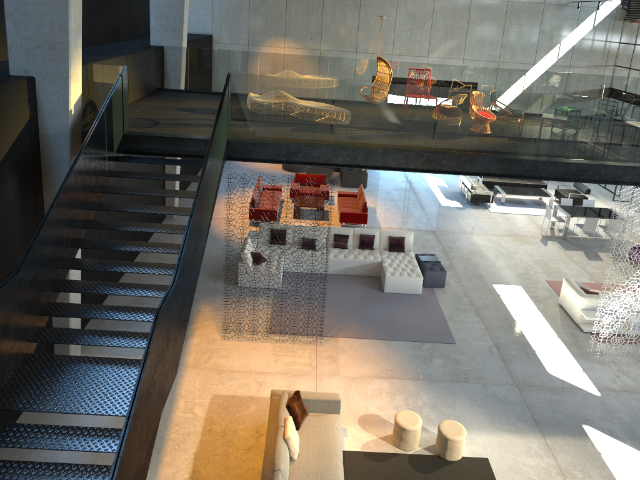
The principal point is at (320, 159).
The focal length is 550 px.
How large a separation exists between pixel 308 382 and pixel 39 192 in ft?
17.3

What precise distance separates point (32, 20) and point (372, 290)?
8598mm

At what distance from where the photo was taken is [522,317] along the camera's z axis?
38.6 ft

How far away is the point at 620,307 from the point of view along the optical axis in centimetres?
1145

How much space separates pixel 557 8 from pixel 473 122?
1064 centimetres

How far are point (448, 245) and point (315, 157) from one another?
7286 mm

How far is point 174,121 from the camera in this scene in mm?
10534

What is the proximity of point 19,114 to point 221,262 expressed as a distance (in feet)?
22.3

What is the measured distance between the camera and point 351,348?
10247 millimetres

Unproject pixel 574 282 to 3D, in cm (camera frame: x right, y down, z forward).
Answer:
(557, 269, 1202)

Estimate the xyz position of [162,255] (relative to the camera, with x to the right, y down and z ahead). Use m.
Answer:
(-3.86, 2.34, 13.47)

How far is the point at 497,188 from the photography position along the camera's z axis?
19409mm

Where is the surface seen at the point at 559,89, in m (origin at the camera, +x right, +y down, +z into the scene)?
(10.96, -3.24, 25.08)

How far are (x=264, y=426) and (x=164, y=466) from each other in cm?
152

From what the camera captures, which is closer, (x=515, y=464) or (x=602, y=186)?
(x=515, y=464)

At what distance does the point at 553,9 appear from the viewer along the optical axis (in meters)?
21.0

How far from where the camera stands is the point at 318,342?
34.0 ft

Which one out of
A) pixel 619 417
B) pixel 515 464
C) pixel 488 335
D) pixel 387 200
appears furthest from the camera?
pixel 387 200

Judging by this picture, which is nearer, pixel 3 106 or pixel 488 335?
pixel 3 106

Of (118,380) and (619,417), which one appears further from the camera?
(619,417)

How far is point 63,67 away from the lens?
785 centimetres

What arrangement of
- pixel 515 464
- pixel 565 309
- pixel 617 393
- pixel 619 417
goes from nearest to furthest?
pixel 515 464 < pixel 619 417 < pixel 617 393 < pixel 565 309

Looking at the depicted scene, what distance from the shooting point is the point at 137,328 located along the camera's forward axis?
1041 cm
